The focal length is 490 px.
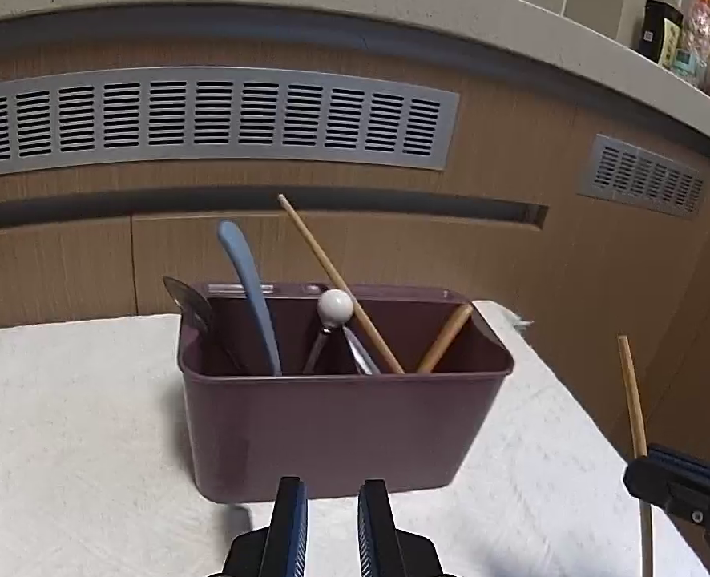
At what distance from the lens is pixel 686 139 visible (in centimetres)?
55.5

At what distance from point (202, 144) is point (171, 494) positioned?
0.272 meters

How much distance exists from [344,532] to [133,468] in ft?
0.470

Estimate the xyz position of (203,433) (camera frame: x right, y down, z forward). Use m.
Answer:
(-0.080, 0.075, 0.243)

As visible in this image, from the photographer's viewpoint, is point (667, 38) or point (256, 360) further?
point (667, 38)

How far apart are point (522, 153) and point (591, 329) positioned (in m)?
0.332

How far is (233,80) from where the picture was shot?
1.202 ft

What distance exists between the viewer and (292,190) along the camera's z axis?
44.2 cm

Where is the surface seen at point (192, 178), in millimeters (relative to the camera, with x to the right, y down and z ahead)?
(-135, -96, 396)

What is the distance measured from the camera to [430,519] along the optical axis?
29.1 cm

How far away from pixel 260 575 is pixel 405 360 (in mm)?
266

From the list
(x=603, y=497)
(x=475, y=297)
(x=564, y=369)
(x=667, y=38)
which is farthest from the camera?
(x=667, y=38)

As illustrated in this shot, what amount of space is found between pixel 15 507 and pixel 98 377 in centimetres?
13.4

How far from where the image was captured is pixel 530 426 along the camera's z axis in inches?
15.19

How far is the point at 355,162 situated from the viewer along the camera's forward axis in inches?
17.33

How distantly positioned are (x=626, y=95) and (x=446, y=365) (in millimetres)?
396

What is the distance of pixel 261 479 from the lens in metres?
0.269

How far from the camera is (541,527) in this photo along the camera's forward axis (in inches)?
11.56

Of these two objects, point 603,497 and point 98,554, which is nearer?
point 98,554

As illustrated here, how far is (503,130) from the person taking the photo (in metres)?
0.470

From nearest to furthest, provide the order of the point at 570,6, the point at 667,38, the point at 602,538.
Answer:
the point at 602,538 → the point at 667,38 → the point at 570,6

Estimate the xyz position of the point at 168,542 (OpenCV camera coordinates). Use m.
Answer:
(-0.107, 0.144, 0.242)

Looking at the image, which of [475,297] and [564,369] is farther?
[564,369]
